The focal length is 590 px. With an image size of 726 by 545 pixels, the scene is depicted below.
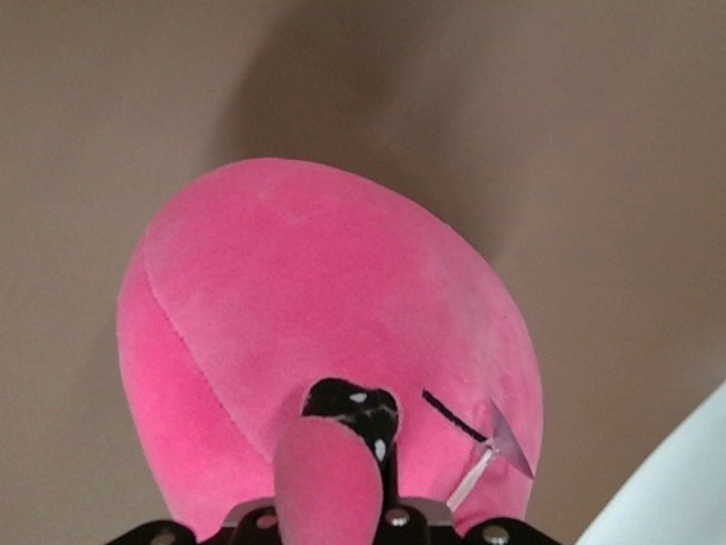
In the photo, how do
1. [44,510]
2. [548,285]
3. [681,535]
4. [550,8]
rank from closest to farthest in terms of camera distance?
[550,8], [548,285], [44,510], [681,535]

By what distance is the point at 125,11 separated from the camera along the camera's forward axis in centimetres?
34.1

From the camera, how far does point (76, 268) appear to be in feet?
1.261

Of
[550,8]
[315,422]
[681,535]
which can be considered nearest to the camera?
[315,422]

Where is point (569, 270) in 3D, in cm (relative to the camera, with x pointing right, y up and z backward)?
(14.3, 0.2, -40.2)

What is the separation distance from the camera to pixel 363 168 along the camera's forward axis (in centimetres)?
37.5

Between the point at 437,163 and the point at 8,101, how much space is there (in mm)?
261

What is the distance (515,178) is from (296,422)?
11.25 inches

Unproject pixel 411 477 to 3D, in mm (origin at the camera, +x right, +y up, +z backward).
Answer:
(14, -59, -170)

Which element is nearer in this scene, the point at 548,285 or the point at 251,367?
the point at 251,367

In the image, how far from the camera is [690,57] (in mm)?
364

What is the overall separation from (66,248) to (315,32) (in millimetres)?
207

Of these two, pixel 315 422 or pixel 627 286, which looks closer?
pixel 315 422

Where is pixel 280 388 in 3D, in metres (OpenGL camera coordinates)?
(-0.025, -0.035, -0.181)

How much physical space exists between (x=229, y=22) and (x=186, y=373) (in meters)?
0.240

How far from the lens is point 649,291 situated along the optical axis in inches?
16.15

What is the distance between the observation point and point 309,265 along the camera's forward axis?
20.4 cm

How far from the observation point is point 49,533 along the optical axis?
440 millimetres

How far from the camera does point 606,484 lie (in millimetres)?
456

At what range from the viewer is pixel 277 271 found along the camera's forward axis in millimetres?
202

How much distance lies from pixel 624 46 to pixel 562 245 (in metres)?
0.133

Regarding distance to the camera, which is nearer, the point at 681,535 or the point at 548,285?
the point at 548,285
